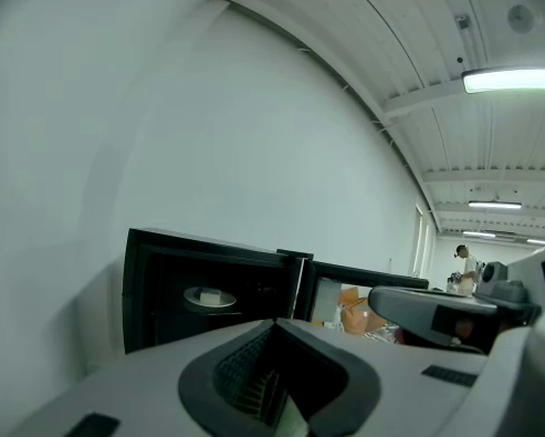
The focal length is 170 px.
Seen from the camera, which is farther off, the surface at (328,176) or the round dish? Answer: The surface at (328,176) is farther.
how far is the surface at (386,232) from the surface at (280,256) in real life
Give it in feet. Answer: About 6.4 feet, straight-line.
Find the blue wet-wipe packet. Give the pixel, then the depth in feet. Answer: No blue wet-wipe packet in view, so I can't say.
